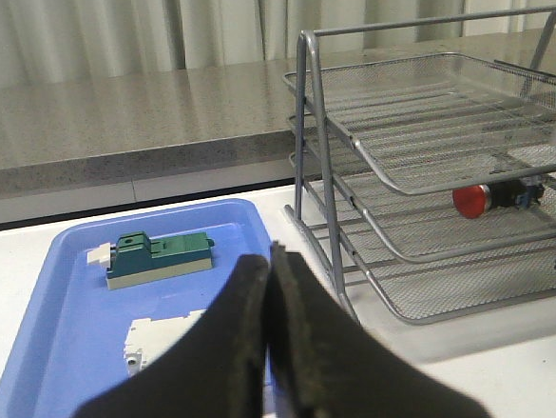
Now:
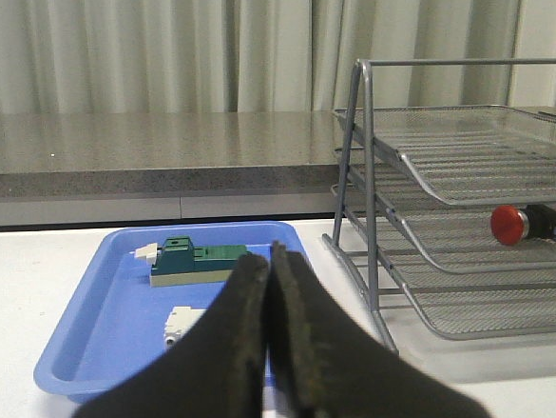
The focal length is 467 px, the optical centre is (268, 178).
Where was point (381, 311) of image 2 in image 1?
[347, 291]
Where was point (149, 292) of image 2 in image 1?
[108, 296]
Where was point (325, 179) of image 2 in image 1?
[282, 146]
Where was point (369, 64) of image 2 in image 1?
[314, 35]
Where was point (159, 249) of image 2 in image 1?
[112, 250]
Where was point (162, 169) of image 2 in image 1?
[107, 155]
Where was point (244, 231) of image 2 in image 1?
[203, 213]
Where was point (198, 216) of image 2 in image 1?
[153, 198]
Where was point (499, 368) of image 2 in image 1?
[464, 340]
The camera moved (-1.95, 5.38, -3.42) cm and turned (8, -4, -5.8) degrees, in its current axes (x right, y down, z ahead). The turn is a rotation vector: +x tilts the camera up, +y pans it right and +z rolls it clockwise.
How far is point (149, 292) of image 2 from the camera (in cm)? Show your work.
In image 1: (108, 296)
Lens distortion: small
Without the rotation = (108, 296) rotated by (-8, 4, 5.8) degrees = (123, 349)
Parallax in y = 349 - 292 = 57 px
Pixels from centre = 349 - 178 = 171 px
Depth = (focal length * move down - pixels from centre * move ahead) / parallax = (467 * 5.38 - 171 * (-3.42)) / 57 = (2512.46 - (-584.82)) / 57 = 3097.28 / 57 = 54.3 cm
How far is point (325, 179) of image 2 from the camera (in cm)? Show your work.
In image 1: (282, 146)
Lens distortion: small
Without the rotation = (282, 146) rotated by (-8, 4, 5.8) degrees = (315, 214)
Parallax in y = 214 - 179 = 35 px
Pixels from centre = 214 - 178 = 36 px
Depth = (focal length * move down - pixels from centre * move ahead) / parallax = (467 * 5.38 - 36 * (-3.42)) / 35 = (2512.46 - (-123.12)) / 35 = 2635.58 / 35 = 75.3 cm
